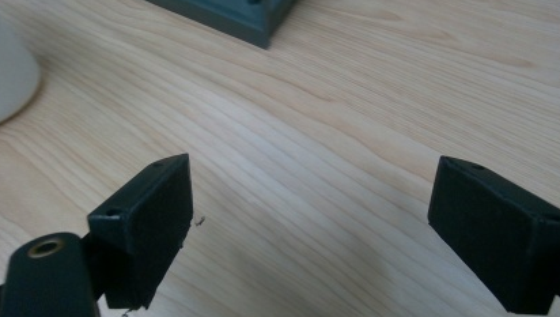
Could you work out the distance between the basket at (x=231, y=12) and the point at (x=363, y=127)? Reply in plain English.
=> Close to 10.9 cm.
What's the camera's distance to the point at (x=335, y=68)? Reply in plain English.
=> 17.8 cm or so.
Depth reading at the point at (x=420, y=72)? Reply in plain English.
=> Close to 17.6 cm.
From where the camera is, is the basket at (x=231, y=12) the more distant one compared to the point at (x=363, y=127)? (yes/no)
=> yes
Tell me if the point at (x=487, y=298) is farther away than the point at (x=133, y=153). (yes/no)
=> no
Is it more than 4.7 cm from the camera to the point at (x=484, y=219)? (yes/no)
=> yes
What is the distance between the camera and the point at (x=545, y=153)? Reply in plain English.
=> About 14.7 cm from the camera.
